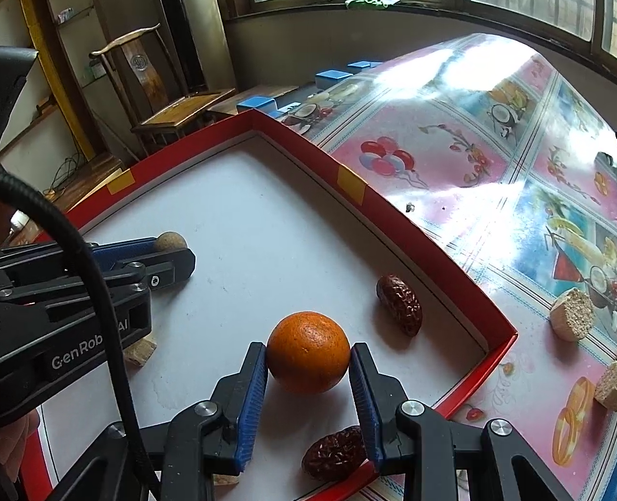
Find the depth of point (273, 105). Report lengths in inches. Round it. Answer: It's roughly 12 inches from the lens.
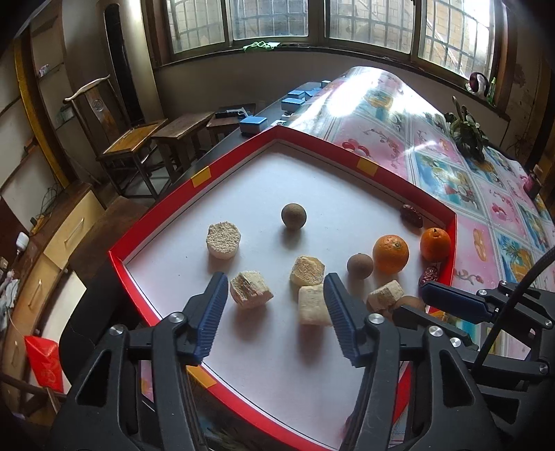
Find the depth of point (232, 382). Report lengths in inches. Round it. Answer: It's roughly 5 inches from the lens.
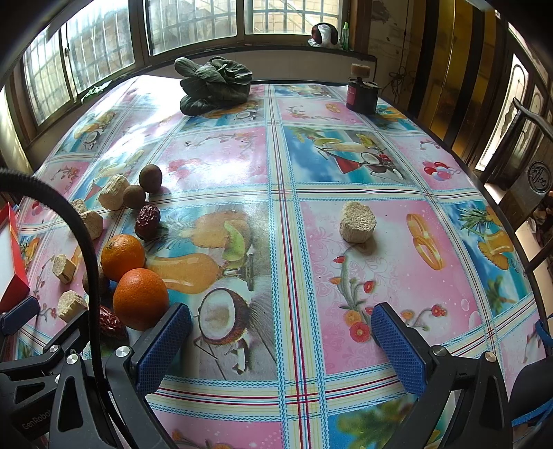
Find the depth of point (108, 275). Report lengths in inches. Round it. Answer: It's roughly 4 inches from the lens.
